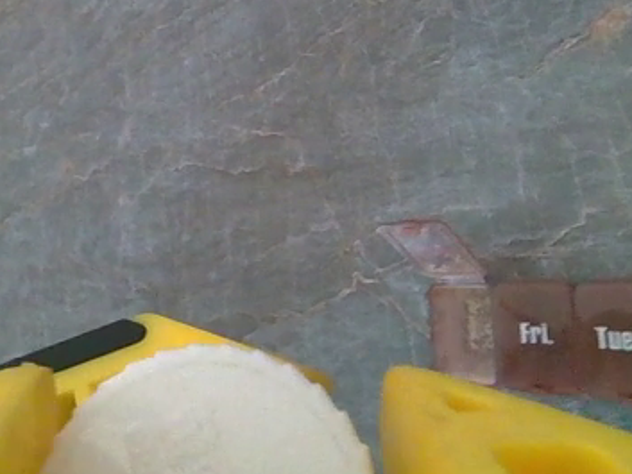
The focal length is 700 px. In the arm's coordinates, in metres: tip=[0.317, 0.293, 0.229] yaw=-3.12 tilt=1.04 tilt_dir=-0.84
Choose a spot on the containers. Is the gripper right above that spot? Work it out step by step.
Containers: pixel (606, 340)
Going straight down, the gripper lands at: (221, 400)
Gap right in the picture ≈ -0.016 m (measured parallel to the ground, though from here the point appears right of the landing spot)
Gap up in the picture ≈ 0.004 m
Picture right, in the arm's axes = (cos(yaw), sin(yaw)) = (cos(-3.12), sin(-3.12)) = (-1.000, -0.022)
Picture up, in the arm's axes = (-sin(yaw), cos(yaw)) = (0.022, -1.000)
Move = gap right × picture right + gap up × picture up = -0.016 × (-1.000, -0.022) + 0.004 × (0.022, -1.000) = (0.016, -0.004) m
Goal = tip + move = (0.317, 0.293) + (0.016, -0.004) = (0.333, 0.289) m
Length of the move = √(0.016² + (-0.004)²) = 0.016 m
Lined up (within 0.02 m)? 0.016 < 0.02, so yes
